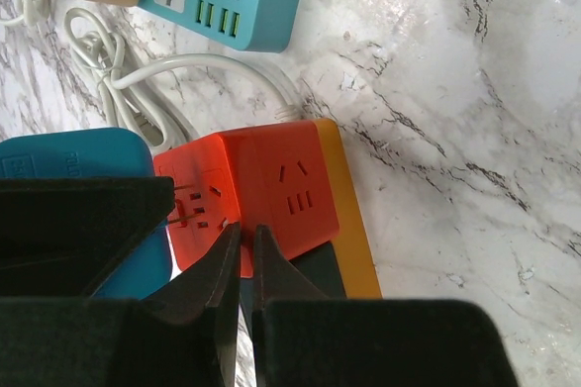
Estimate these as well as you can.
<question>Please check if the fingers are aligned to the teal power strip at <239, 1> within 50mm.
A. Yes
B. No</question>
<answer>A</answer>
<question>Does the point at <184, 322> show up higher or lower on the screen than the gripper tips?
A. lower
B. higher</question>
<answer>A</answer>
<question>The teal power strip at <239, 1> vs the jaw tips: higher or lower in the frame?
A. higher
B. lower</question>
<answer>A</answer>
